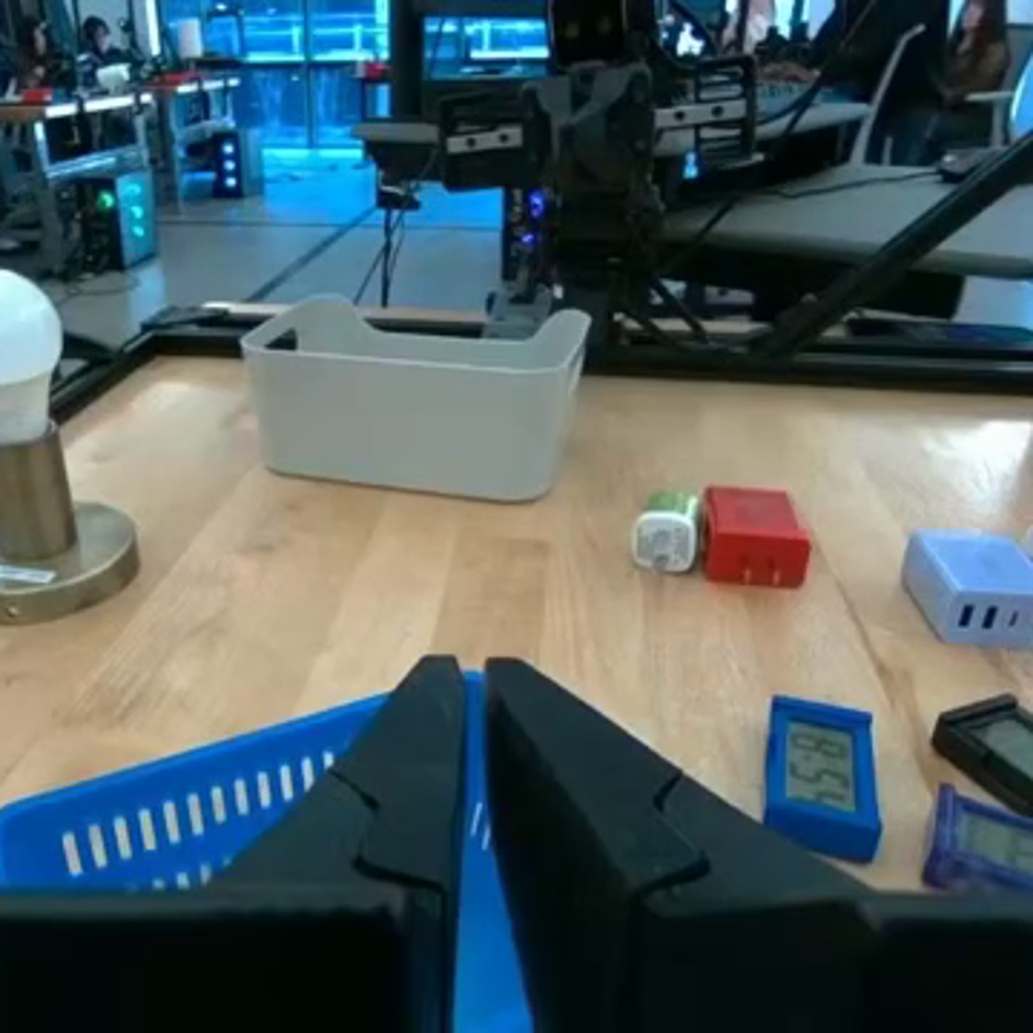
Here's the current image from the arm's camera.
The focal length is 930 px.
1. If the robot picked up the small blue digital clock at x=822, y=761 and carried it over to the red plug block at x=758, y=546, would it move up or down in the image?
up
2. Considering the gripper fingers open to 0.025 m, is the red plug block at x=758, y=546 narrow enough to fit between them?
nope
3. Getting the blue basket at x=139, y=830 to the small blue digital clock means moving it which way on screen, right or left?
right
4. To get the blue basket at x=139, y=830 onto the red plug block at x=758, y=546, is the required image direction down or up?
up
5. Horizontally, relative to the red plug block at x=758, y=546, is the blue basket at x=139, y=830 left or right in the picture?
left
